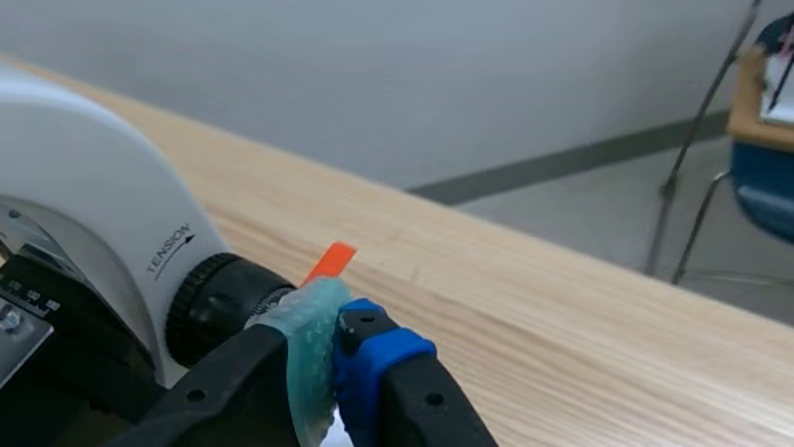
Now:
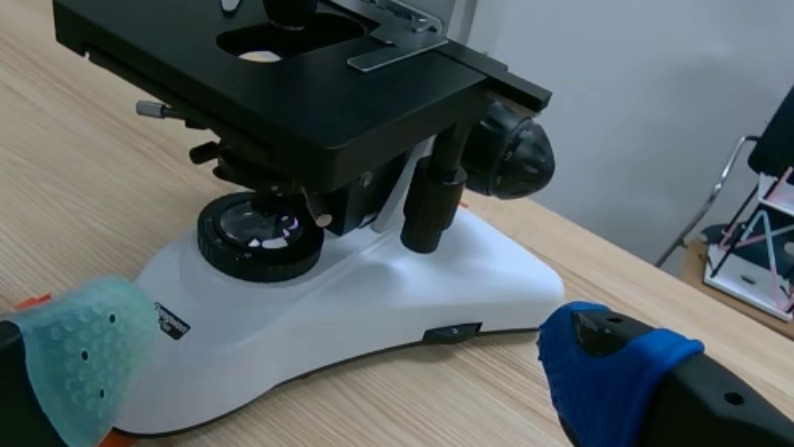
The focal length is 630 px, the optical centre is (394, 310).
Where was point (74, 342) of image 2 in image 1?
on the gripper
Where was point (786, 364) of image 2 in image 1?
[783, 369]
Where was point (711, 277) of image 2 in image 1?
[770, 110]
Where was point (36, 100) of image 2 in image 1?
out of view
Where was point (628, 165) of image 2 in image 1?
out of view
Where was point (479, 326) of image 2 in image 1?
out of view
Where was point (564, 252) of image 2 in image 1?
[479, 283]
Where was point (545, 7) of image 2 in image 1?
out of view
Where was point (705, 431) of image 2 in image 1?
on the gripper
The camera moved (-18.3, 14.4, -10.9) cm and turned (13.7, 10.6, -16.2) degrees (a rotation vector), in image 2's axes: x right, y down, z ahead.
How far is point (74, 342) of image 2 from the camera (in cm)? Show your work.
In image 1: it moves with the camera, so can't triangulate
Depth ≈ 10.3 cm
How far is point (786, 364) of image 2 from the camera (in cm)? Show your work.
In image 1: (783, 369)
Lens distortion: small
Without the rotation = (783, 369) rotated by (-13.7, -10.6, 16.2) degrees = (607, 604)
Disparity in y = 604 − 364 = 240 px
Pixels from centre = 604 − 310 = 294 px
Depth = (focal length × move down − pixels from centre × move ahead) ÷ disparity = (630 × 14.4 − 294 × (-10.9)) ÷ 240 = (9072 − (-3204.6)) ÷ 240 = 12276.6 ÷ 240 = 51.2 cm
